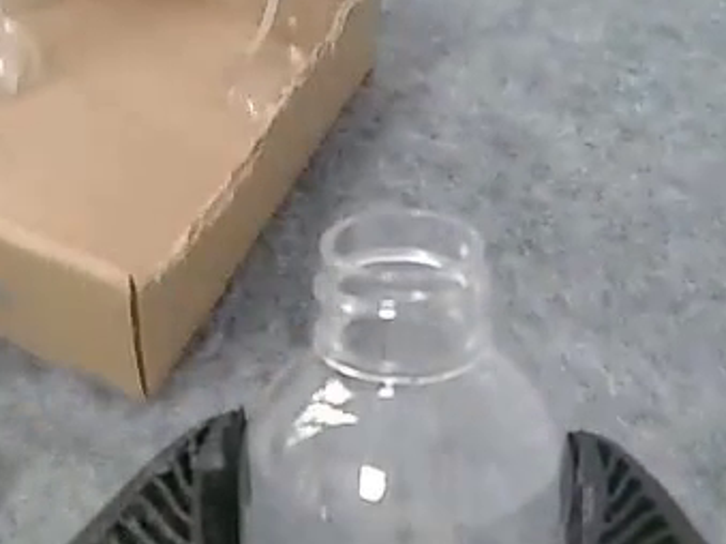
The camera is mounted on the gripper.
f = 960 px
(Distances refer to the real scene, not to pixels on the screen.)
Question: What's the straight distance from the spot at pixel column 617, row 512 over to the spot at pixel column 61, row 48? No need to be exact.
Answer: I'd say 31 cm.

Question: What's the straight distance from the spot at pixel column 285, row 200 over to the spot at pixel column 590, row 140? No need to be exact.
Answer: I'd say 12 cm.

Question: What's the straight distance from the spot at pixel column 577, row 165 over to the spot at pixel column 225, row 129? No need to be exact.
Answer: I'd say 13 cm.

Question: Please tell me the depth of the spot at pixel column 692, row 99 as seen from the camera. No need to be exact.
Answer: 37 cm.

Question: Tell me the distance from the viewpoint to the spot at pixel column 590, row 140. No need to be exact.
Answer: Estimated at 36 cm.

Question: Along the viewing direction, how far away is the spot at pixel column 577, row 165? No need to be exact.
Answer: Approximately 35 cm.

